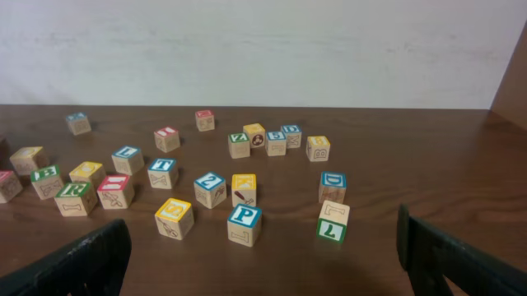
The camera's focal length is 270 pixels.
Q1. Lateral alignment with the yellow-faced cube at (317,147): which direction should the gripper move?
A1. right

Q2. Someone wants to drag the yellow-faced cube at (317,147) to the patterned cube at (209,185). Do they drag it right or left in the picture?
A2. left

